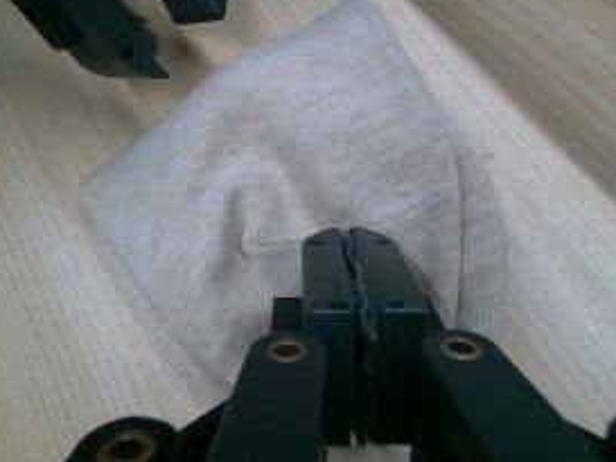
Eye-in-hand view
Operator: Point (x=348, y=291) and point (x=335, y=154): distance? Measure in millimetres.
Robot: Looks like 44 millimetres.
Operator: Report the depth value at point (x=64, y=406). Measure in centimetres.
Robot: 12.0 centimetres.
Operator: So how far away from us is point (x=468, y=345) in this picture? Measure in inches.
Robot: Roughly 2.5 inches from the viewpoint.
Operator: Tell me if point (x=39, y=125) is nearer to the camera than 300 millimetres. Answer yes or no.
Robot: Yes.
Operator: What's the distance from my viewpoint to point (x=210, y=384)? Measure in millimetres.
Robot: The depth is 113 millimetres.
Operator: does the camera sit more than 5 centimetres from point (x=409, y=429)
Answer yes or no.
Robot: Yes.
